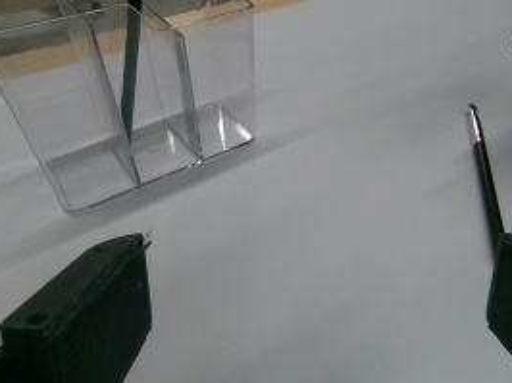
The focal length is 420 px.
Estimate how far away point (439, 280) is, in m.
0.207
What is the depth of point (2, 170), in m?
0.262
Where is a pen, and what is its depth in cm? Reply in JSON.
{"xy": [480, 149], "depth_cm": 26.9}
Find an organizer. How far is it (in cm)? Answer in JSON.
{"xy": [126, 81], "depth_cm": 20.2}
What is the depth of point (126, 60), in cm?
19.6
